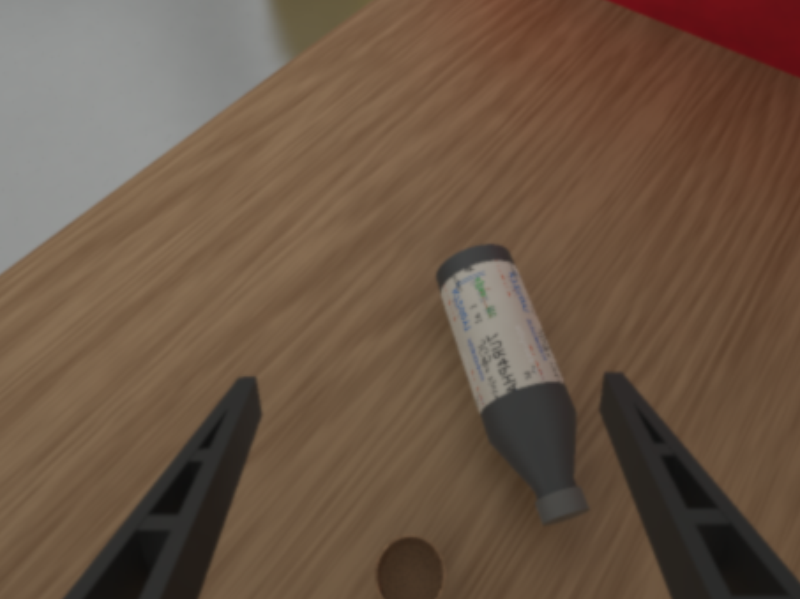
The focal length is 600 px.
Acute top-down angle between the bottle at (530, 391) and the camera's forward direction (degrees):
10
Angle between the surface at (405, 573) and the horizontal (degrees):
0
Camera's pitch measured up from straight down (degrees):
29
